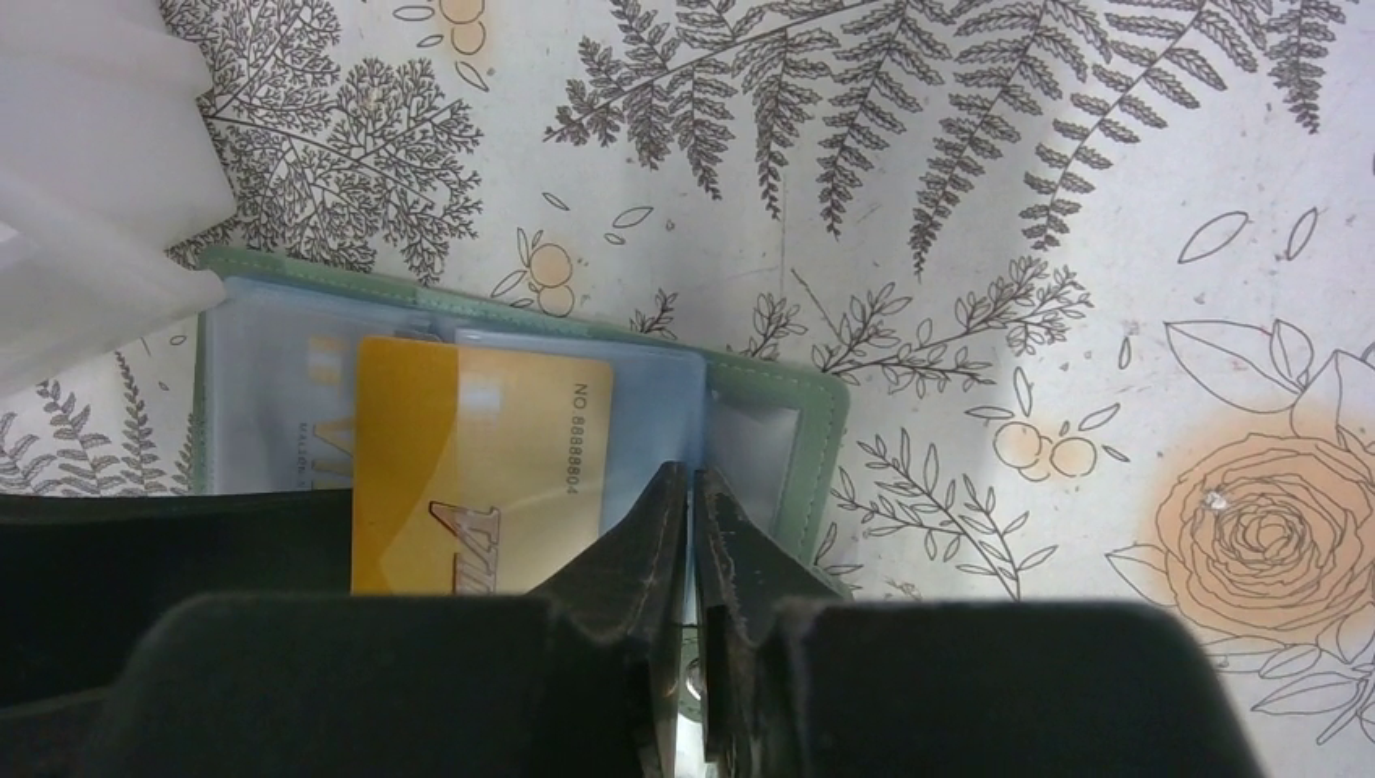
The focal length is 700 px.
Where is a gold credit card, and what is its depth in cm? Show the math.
Location: (484, 420)
Endpoints: (355, 464), (603, 473)
Apparent size = sqrt((603 - 355)^2 + (473 - 464)^2) = 248 px
Real size ≈ 5.7 cm
Depth = focal length * real size / apparent size = 700 * 5.7 / 248 = 16.1 cm
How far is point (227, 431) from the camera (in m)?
0.181
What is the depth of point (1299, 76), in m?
0.117
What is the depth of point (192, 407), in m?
0.189
